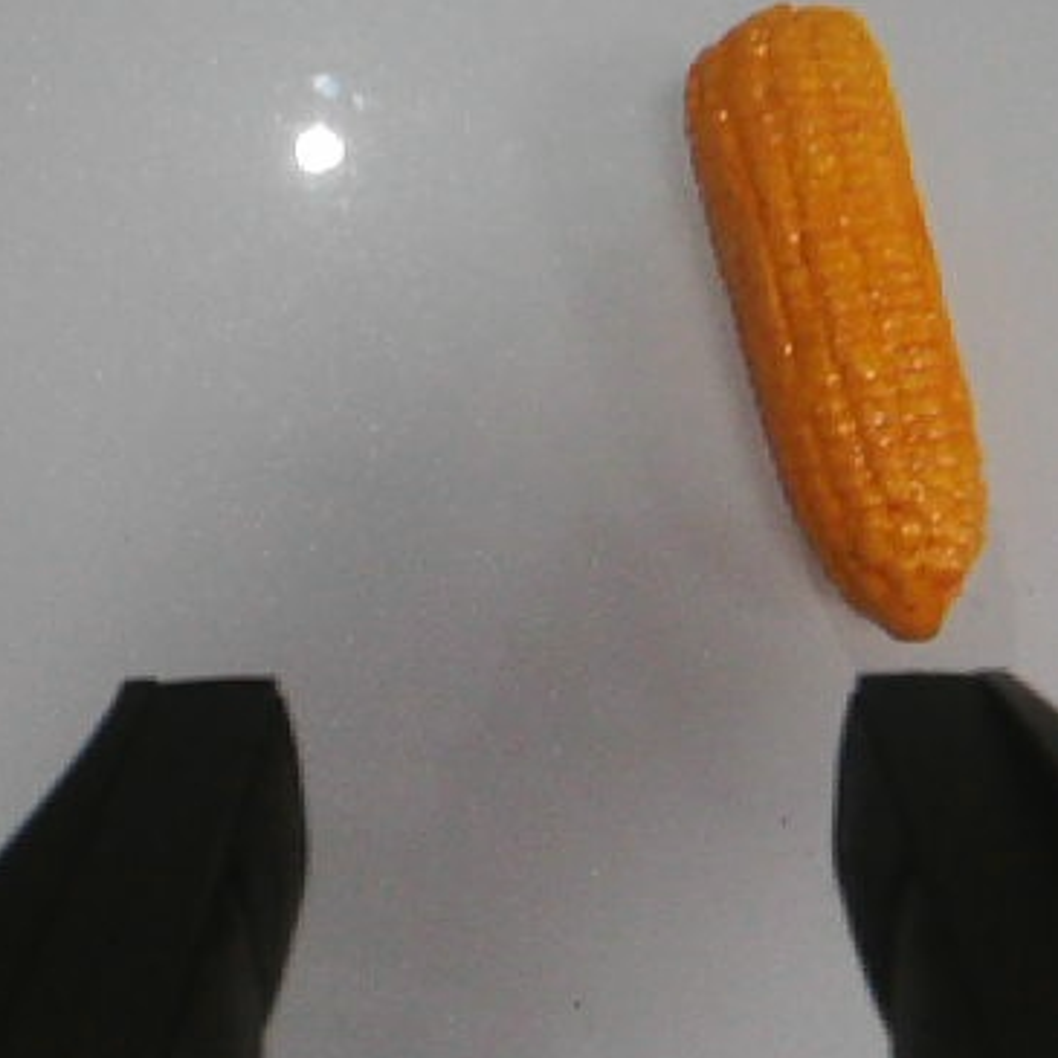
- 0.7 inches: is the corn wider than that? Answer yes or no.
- Yes.
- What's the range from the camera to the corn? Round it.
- That's 11 inches.
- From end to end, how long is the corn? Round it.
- I'd say 5 inches.
